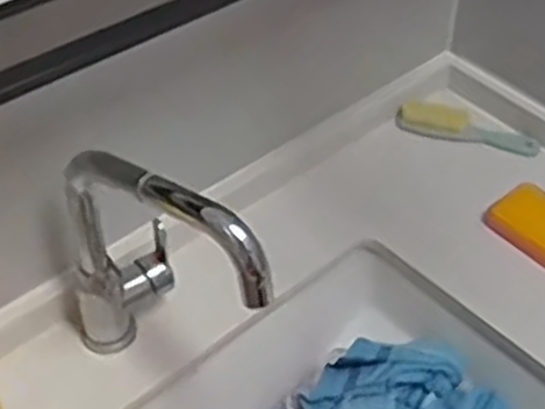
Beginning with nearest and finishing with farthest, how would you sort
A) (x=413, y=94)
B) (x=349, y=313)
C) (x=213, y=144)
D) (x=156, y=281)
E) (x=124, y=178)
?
(x=124, y=178) → (x=156, y=281) → (x=349, y=313) → (x=413, y=94) → (x=213, y=144)

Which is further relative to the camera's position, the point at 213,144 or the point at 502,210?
the point at 213,144

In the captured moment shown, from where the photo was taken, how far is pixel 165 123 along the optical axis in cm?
111.1

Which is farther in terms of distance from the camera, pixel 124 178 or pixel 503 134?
pixel 503 134

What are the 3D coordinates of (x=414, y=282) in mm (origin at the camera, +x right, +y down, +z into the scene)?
(140, 78, 881)

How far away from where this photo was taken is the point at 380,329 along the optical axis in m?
0.93

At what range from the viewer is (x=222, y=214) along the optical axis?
1.992ft

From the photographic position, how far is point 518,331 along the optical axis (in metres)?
0.90

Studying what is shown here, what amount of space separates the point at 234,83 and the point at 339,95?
5.24 inches

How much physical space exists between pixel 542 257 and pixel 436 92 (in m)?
0.25

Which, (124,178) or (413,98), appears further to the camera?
(413,98)

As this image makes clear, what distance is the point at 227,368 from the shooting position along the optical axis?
95.9 cm

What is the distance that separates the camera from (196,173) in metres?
1.15

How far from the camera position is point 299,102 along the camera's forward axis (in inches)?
44.36

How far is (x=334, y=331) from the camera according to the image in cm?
94.3

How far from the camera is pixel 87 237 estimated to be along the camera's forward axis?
2.428 ft

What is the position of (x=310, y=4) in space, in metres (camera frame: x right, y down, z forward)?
(0.045, -0.234, 1.046)

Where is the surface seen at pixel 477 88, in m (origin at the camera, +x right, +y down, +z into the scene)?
(0.234, -0.133, 1.008)

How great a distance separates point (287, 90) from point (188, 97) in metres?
0.12

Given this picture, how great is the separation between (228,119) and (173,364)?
0.38 metres

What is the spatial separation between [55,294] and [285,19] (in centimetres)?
44.2

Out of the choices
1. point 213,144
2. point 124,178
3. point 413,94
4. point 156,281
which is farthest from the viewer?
point 213,144

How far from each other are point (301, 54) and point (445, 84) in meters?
0.18
